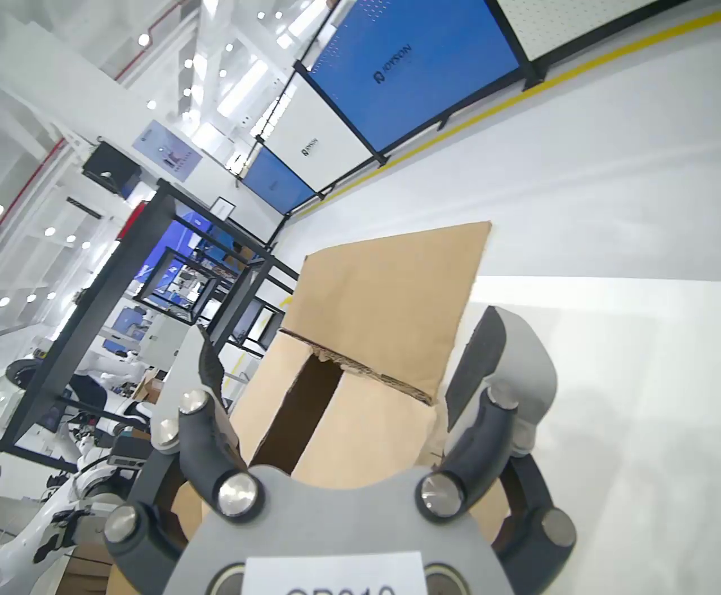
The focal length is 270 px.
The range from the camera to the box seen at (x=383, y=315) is 22.2 centimeters.
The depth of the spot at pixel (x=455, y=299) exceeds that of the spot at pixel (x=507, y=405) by 10.0 centimeters.
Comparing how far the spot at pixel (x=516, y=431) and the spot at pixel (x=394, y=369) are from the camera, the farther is the spot at pixel (x=394, y=369).
